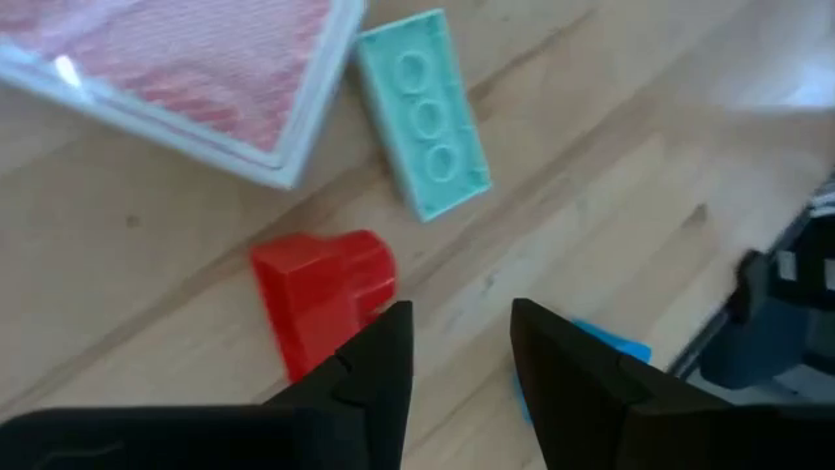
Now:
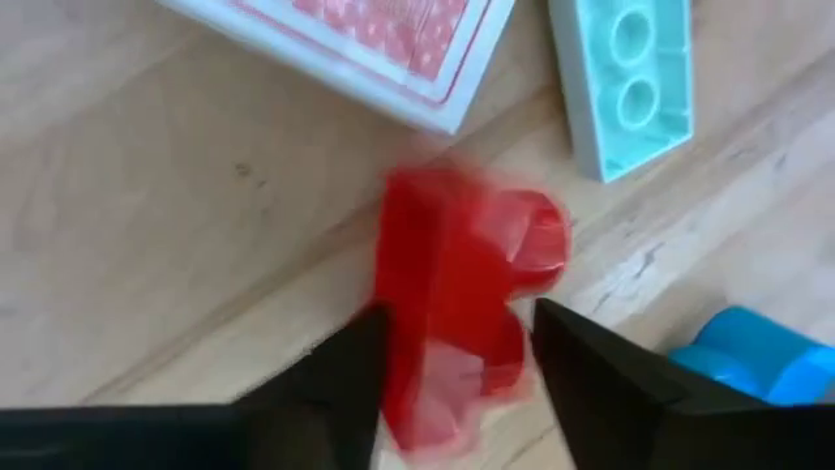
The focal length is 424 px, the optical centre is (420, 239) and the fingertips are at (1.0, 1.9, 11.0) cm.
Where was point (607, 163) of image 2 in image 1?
[425, 207]
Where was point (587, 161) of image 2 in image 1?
[411, 206]
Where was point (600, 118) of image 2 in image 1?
[414, 175]
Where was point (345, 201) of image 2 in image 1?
[221, 243]
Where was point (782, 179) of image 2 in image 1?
[586, 217]
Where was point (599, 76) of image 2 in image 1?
[409, 146]
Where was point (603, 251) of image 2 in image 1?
[448, 276]
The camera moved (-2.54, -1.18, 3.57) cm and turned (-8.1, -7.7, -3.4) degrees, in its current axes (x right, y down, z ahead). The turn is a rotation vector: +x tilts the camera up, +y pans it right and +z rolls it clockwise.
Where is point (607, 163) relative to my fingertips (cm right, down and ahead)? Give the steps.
Match in image 1: (425, 207)
Lens distortion: small
Without the rotation = (425, 207) rotated by (8.1, 7.7, 3.4) degrees = (487, 147)
Shift in x = 487 − 607 = -120 px
Pixels from centre = 487 − 420 = 67 px
Depth = (focal length × move right − pixels from centre × move ahead) / shift = (424 × (-2.54) − 67 × 3.57) / (-120) = (-1076.96 − 239.19) / (-120) = -1316.15 / (-120) = 11.0 cm
Right of the camera = (x − centre x) × depth / focal length = (607 − 420) × 11.0 / 424 = 4.9 cm
Down from the camera = (y − centre y) × depth / focal length = (163 − 239) × 11.0 / 424 = -2.0 cm
From the fingertips = (right, down, depth) − fingertips = (4.9, -2.0, 11.0) − (1.0, 1.9, 11.0) = (3.9, -3.9, 0.0) cm
If I closed now, would that point be between the fingertips? no
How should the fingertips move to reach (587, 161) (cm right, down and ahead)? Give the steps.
Match in image 1: (411, 206)
Lens distortion: small
Without the rotation = (411, 206) rotated by (8.1, 7.7, 3.4) degrees = (473, 145)
Shift in x = 473 − 587 = -114 px
Pixels from centre = 473 − 420 = 53 px
Depth = (focal length × move right − pixels from centre × move ahead) / shift = (424 × (-2.54) − 53 × 3.57) / (-114) = (-1076.96 − 189.21) / (-114) = -1266.17 / (-114) = 11.1 cm
Right of the camera = (x − centre x) × depth / focal length = (587 − 420) × 11.1 / 424 = 4.4 cm
Down from the camera = (y − centre y) × depth / focal length = (161 − 239) × 11.1 / 424 = -2.0 cm
From the fingertips = (right, down, depth) − fingertips = (4.4, -2.0, 11.1) − (1.0, 1.9, 11.0) = (3.4, -3.9, 0.1) cm
If I closed now, would that point be between the fingertips? no
